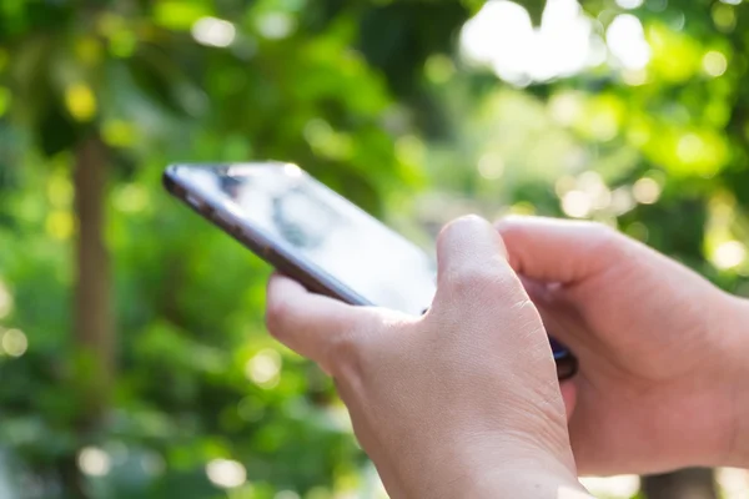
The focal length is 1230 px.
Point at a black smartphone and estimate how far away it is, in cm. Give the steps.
Position in the image: (317, 237)
Edges: (171, 166), (576, 364)
Apparent size = sqrt((576 - 171)^2 + (364 - 166)^2) = 451 px
Actual size ≈ 13.5 cm
Depth = focal length * actual size / apparent size = 1230 * 13.5 / 451 = 36.8 cm
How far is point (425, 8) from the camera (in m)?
0.456
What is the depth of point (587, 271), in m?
0.357
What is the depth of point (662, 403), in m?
0.352
